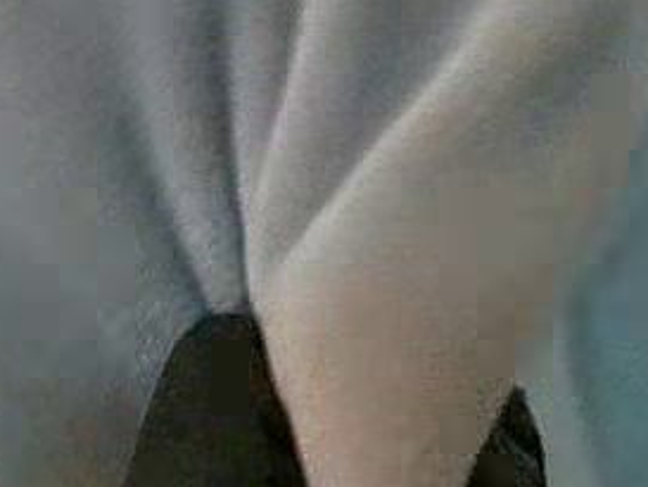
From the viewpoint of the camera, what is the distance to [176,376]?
0.07 metres

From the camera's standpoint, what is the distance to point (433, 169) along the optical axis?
7.3cm

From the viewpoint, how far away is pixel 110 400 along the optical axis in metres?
0.10

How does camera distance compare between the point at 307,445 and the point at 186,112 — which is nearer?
the point at 307,445

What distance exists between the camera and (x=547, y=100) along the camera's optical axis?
77mm

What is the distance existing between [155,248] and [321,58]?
0.03 meters

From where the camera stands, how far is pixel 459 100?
75mm

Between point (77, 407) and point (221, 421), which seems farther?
point (77, 407)

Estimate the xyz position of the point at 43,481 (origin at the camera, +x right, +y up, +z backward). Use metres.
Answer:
(-0.028, -0.024, -0.093)

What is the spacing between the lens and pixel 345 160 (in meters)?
0.08

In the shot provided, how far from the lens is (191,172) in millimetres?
88

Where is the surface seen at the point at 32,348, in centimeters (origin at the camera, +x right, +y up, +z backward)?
(-2.9, -1.0, -9.3)

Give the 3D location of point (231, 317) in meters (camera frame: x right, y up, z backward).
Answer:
(-0.008, -0.006, -0.078)

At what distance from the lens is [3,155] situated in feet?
0.29

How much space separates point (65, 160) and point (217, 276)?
1.8cm

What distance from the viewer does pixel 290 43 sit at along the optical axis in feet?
0.27

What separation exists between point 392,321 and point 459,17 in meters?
0.03
